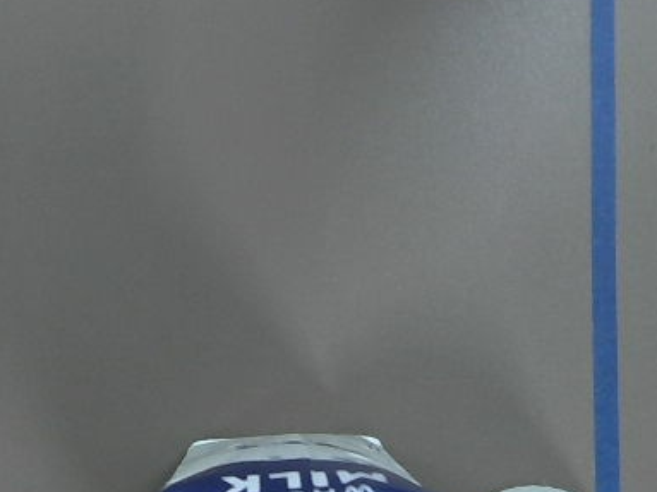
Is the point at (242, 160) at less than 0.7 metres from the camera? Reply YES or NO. YES
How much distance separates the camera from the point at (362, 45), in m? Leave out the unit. 0.328
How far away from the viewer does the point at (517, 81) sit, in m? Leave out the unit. 0.334
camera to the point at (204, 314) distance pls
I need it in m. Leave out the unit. 0.309
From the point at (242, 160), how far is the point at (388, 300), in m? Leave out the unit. 0.080
